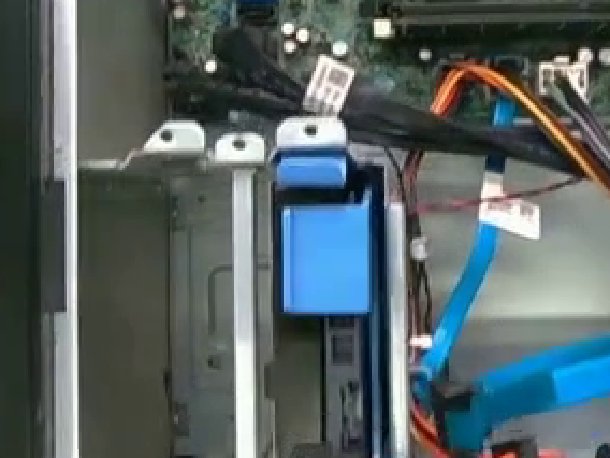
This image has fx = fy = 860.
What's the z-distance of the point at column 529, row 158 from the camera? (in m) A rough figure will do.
0.29 m

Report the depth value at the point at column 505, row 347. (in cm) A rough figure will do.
37 cm

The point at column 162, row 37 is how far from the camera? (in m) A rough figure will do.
0.35 m

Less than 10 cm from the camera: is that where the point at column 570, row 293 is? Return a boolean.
False

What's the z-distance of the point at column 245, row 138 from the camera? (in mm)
215 mm

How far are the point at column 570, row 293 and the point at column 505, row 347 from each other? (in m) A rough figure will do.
0.04 m

